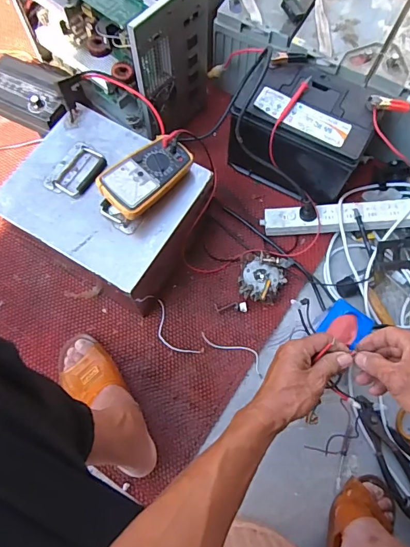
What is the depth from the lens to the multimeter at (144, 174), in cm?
72.2
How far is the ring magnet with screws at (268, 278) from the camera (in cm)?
83.2
